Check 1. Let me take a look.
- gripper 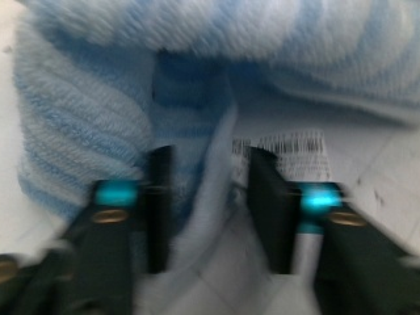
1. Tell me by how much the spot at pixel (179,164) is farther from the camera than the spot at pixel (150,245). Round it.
1 in
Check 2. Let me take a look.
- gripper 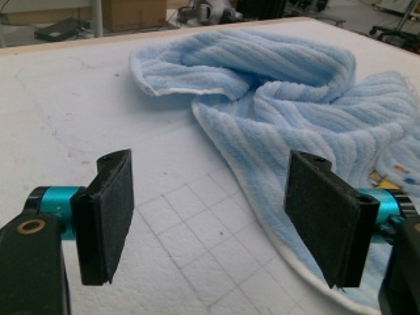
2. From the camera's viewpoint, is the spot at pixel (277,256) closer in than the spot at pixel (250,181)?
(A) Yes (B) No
A
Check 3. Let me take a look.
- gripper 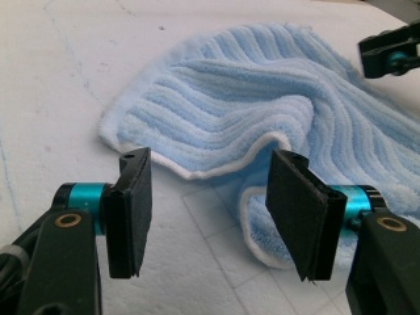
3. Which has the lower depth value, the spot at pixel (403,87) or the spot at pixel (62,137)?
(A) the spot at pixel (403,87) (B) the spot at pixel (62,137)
B
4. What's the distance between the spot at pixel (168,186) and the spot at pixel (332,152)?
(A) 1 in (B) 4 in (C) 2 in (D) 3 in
B
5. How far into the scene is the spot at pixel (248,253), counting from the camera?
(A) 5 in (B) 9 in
A
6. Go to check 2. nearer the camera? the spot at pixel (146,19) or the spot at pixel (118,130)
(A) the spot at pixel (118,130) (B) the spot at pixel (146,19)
A
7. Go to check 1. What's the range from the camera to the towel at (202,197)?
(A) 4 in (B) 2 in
A
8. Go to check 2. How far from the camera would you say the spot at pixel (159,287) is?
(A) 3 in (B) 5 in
B
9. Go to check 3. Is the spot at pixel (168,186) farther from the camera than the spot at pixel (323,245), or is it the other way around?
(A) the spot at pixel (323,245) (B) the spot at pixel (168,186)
B
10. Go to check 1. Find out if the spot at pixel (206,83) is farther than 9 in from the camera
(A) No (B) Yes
A
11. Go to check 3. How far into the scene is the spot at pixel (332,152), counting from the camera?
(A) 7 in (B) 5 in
A
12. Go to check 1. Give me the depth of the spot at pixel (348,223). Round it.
3 in
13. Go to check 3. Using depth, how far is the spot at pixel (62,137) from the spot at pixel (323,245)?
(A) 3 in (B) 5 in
B
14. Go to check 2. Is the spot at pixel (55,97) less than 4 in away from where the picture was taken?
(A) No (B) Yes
A
